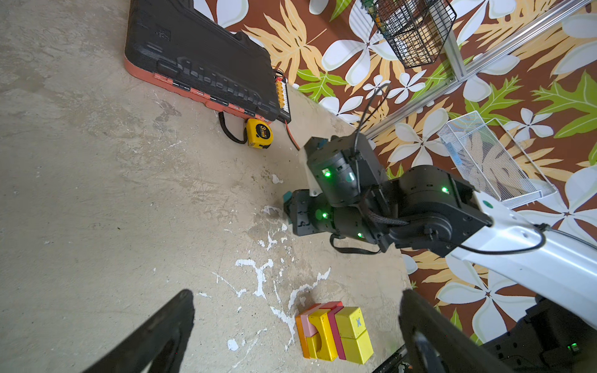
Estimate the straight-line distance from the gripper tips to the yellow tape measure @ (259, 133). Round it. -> Something like 38 cm.
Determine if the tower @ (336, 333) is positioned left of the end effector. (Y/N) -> N
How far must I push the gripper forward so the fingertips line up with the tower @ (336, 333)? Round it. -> 12 cm from the fingertips.
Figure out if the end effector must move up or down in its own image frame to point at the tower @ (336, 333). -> Looks like down.
